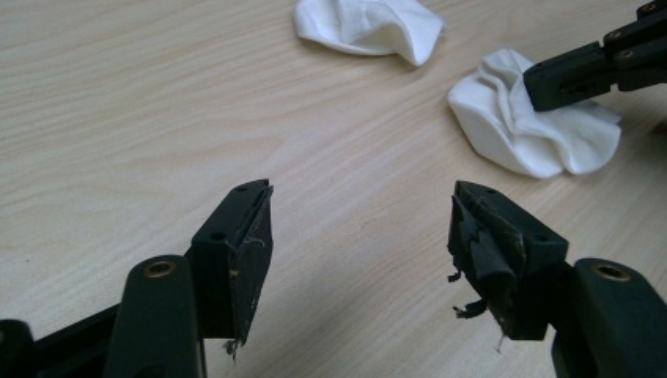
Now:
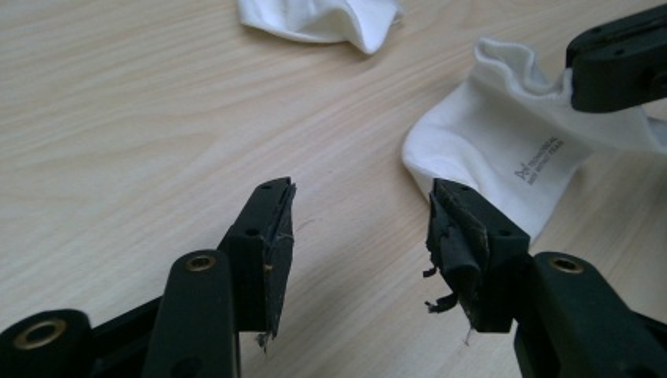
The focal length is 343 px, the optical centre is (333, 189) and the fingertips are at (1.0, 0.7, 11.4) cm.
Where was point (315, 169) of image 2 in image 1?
[374, 172]
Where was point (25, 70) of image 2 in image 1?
[113, 78]
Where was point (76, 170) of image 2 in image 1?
[162, 168]
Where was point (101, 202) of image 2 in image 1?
[186, 197]
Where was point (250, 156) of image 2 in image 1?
[314, 159]
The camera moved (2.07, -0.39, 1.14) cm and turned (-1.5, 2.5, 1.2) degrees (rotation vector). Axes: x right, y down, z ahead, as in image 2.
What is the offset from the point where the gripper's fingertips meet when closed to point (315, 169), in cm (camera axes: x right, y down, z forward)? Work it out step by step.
In image 1: (374, 172)
Lens distortion: small
Without the rotation = (374, 172) rotated by (1.5, -2.5, -1.2) degrees = (358, 162)
Disparity in x = 358 - 315 = 43 px
Pixels from centre = 358 - 333 = 25 px
Depth = (focal length × move right - pixels from centre × move ahead) / disparity = (343 × 2.07 - 25 × 1.14) / 43 = (710.01 - 28.5) / 43 = 681.51 / 43 = 15.8 cm
Right of the camera = (x - centre x) × depth / focal length = (315 - 333) × 15.8 / 343 = -0.8 cm
Down from the camera = (y - centre y) × depth / focal length = (169 - 189) × 15.8 / 343 = -0.9 cm
Offset = (right, down, depth) - fingertips = (-0.8, -0.9, 15.8) - (1.0, 0.7, 11.4) = (-1.8, -1.6, 4.4) cm
Between the fingers? no
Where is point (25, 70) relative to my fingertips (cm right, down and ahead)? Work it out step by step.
In image 1: (113, 78)
Lens distortion: small
Without the rotation = (113, 78) rotated by (1.5, -2.5, -1.2) degrees = (87, 69)
Disparity in x = 87 - 25 = 62 px
Pixels from centre = 87 - 333 = -246 px
Depth = (focal length × move right - pixels from centre × move ahead) / disparity = (343 × 2.07 - (-246) × 1.14) / 62 = (710.01 - (-280.44)) / 62 = 990.45 / 62 = 16.0 cm
Right of the camera = (x - centre x) × depth / focal length = (25 - 333) × 16.0 / 343 = -14.4 cm
Down from the camera = (y - centre y) × depth / focal length = (70 - 189) × 16.0 / 343 = -5.6 cm
Offset = (right, down, depth) - fingertips = (-14.4, -5.6, 16.0) - (1.0, 0.7, 11.4) = (-15.4, -6.3, 4.6) cm
Between the fingers? no
